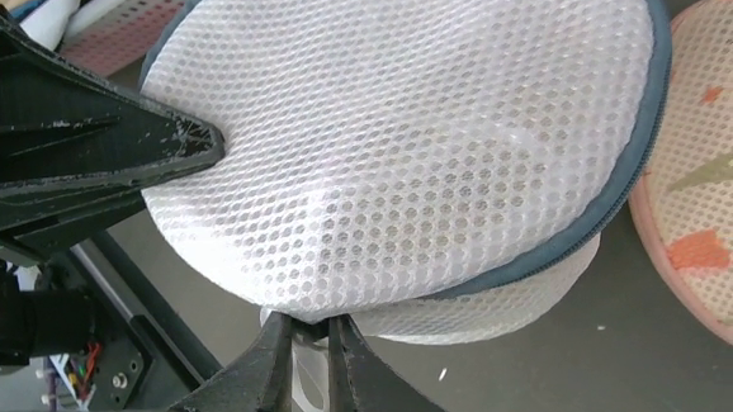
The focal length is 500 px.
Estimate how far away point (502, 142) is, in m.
0.132
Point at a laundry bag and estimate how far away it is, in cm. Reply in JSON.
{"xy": [680, 202], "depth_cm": 19.9}
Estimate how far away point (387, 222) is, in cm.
13.1
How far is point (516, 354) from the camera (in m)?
0.274
